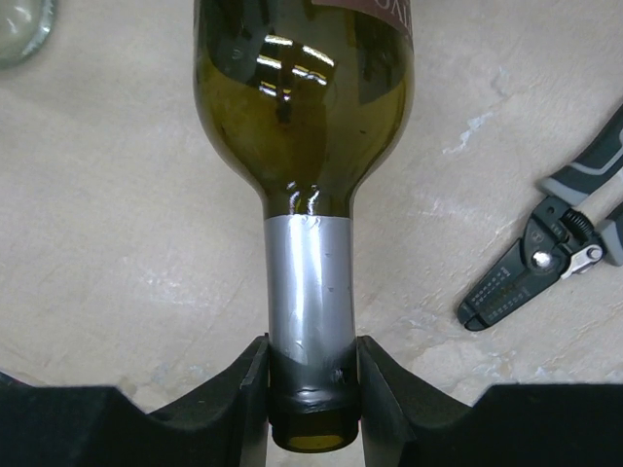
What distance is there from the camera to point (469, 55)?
0.206m

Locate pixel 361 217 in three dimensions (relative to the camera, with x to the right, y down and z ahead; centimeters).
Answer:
(2.6, -0.8, 21.9)

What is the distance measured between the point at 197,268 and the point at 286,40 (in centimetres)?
14.9

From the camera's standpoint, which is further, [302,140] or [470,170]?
[470,170]

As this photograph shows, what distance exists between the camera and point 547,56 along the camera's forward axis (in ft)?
0.662

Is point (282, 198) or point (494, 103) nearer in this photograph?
point (282, 198)

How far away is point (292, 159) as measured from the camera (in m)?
0.123

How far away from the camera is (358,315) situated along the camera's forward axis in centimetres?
22.4

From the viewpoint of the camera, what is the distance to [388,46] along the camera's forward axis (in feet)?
0.409

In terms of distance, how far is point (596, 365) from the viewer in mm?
211

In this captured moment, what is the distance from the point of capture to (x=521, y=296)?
204 mm

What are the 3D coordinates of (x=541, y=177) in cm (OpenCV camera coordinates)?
(11.5, -2.8, 20.7)

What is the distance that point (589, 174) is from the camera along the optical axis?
0.194 m

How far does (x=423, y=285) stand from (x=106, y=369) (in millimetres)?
187

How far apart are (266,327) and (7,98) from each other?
0.631ft

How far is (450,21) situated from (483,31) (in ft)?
0.055

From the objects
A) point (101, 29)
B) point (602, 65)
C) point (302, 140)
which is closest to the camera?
point (302, 140)
